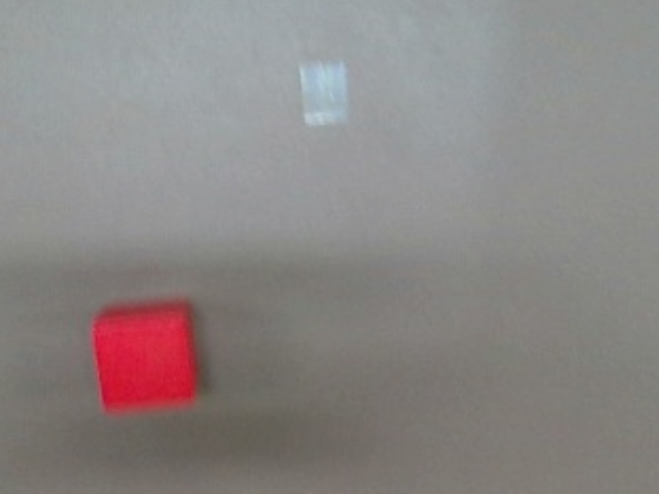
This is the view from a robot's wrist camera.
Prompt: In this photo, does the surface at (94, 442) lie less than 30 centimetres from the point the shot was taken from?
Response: No.

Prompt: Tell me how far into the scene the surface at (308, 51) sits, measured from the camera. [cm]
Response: 45.4 centimetres.

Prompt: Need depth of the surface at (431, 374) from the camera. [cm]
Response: 48.7 centimetres.

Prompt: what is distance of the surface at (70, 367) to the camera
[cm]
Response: 45.9 centimetres.

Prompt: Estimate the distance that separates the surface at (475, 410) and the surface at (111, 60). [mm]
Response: 288 millimetres.

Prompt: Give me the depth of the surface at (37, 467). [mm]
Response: 463 millimetres.

